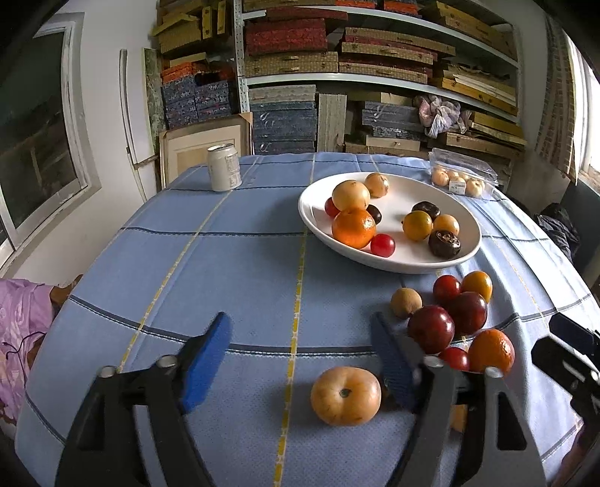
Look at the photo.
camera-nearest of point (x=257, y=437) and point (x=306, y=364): point (x=257, y=437)
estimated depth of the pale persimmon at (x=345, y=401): 116 millimeters
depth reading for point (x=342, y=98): 1100 millimeters
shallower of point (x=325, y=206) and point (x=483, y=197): point (x=325, y=206)
